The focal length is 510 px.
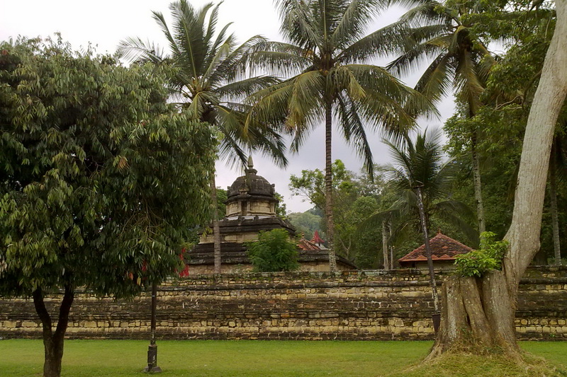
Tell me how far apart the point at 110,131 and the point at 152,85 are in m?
1.29

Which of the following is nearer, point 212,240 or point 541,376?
point 541,376

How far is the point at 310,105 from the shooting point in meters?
15.3

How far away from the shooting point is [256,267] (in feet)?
63.9

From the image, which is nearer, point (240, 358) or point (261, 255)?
point (240, 358)

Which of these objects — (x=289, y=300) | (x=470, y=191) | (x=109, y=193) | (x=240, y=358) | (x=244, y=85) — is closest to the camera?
(x=109, y=193)

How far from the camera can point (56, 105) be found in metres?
7.62

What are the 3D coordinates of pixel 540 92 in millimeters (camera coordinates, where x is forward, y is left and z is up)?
(7676, -3868, 1451)

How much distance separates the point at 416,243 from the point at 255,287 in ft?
66.3

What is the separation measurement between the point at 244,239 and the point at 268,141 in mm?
7716

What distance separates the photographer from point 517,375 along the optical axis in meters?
6.36

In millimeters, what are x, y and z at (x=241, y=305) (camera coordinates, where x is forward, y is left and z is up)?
(14922, 1234, -3443)

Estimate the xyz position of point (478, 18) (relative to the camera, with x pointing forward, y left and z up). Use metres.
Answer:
(12.60, -4.83, 4.22)

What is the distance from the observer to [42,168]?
768 cm

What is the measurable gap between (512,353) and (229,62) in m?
14.7

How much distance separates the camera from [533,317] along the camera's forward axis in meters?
13.2

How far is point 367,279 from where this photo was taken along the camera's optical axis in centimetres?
1438

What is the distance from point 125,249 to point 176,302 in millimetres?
8247

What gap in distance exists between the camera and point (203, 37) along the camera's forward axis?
18812mm

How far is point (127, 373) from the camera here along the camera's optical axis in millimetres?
9680

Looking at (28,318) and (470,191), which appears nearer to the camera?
(28,318)

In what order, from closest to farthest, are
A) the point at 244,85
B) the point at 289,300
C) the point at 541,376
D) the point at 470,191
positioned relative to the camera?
1. the point at 541,376
2. the point at 289,300
3. the point at 244,85
4. the point at 470,191

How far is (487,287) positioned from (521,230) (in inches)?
38.6
